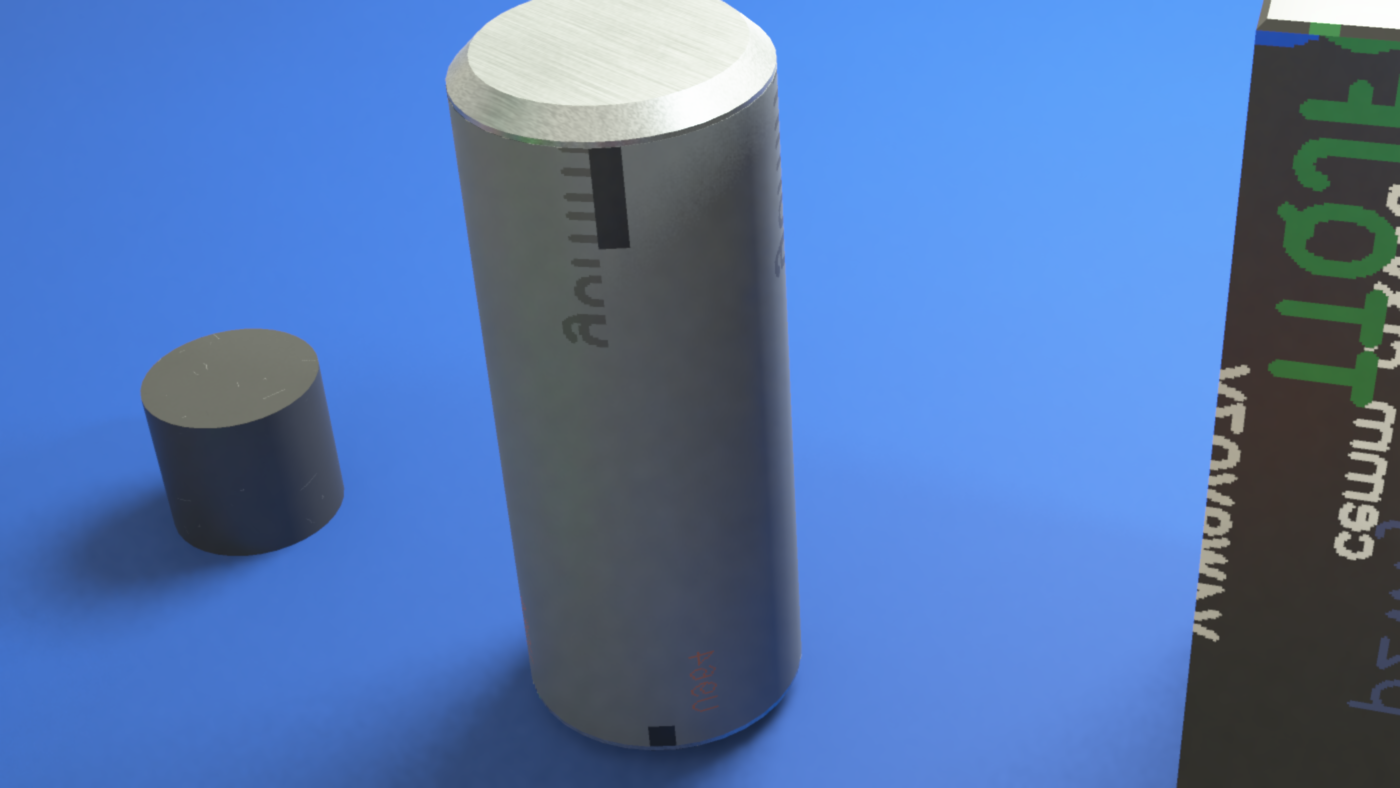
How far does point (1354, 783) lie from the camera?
0.21 metres

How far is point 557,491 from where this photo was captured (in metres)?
0.34

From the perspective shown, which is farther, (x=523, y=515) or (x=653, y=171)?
(x=523, y=515)

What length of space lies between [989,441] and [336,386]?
15.7 cm

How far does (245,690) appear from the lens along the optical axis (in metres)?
0.40

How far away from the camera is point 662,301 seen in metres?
0.32

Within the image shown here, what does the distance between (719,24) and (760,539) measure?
0.09 m

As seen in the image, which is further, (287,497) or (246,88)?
(246,88)

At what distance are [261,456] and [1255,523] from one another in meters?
0.26

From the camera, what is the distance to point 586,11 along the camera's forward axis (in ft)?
1.08

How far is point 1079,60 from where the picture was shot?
0.61 meters

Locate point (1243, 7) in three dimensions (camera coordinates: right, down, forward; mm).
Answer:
(171, -121, 629)

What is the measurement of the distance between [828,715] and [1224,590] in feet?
0.60

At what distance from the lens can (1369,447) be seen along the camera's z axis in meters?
0.19

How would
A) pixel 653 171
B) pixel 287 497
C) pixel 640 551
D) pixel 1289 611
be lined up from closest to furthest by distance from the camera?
pixel 1289 611
pixel 653 171
pixel 640 551
pixel 287 497

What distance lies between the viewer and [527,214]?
310 millimetres

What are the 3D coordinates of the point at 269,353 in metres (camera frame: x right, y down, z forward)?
(-0.093, -0.009, 0.435)

